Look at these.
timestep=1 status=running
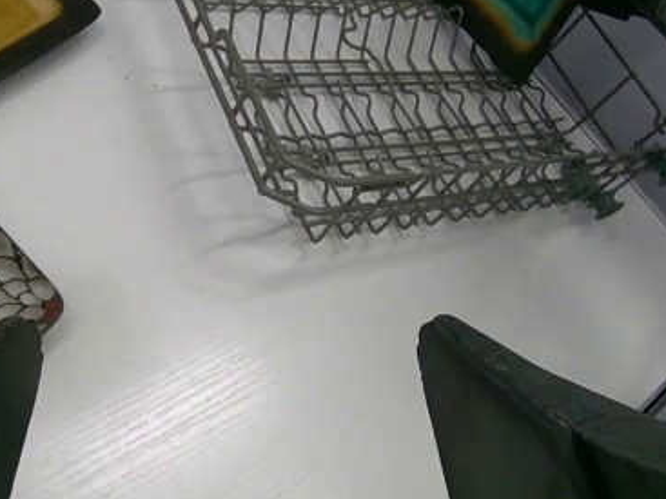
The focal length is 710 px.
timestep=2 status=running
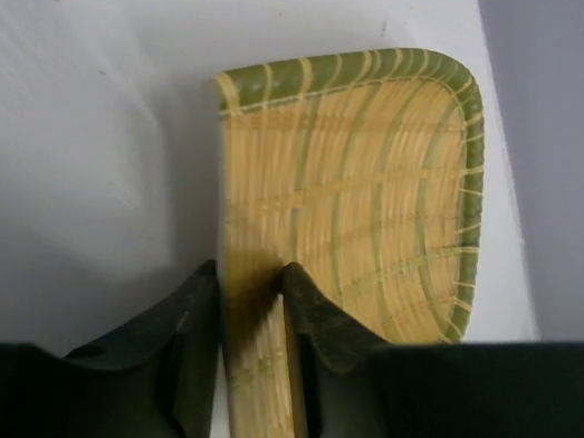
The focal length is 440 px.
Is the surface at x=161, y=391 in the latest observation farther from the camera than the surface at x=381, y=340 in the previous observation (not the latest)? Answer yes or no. no
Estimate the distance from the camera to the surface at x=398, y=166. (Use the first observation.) approximately 0.612 m
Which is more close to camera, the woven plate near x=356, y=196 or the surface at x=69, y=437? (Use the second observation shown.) the surface at x=69, y=437
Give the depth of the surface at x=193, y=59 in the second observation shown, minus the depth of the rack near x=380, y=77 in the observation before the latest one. -0.532 m
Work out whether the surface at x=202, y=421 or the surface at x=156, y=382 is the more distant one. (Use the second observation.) the surface at x=202, y=421
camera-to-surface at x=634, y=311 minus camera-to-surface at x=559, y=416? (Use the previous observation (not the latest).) approximately 0.570 m
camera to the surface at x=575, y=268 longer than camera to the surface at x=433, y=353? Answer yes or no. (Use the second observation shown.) yes
